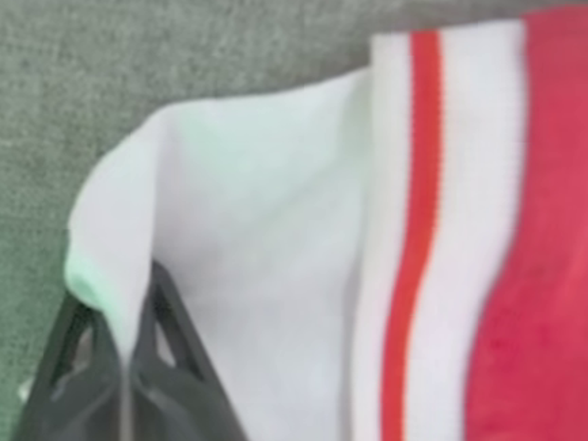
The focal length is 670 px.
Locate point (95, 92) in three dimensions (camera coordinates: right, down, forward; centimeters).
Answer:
(-2.4, -1.6, 7.9)

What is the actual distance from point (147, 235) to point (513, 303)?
0.164 feet

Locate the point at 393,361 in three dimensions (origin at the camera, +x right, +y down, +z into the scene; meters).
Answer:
(0.013, 0.019, 0.098)

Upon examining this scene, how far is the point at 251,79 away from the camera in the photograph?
0.08 meters

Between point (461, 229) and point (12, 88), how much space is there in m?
0.06

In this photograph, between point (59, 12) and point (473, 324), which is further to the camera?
point (473, 324)

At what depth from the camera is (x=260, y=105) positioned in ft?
0.28

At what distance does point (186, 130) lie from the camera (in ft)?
0.27

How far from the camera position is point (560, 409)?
106 millimetres

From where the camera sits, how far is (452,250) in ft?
0.31

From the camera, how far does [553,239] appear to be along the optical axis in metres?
0.10

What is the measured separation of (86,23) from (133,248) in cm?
2.9

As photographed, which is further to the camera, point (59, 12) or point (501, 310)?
point (501, 310)

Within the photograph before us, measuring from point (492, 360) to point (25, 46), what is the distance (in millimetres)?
75

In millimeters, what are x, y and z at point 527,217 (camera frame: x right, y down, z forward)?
(29, -1, 96)

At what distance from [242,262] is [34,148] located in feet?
0.10

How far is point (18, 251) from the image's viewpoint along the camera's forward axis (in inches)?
3.21

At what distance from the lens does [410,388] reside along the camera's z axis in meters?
0.10

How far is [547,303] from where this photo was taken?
101 millimetres

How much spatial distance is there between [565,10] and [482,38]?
11 millimetres
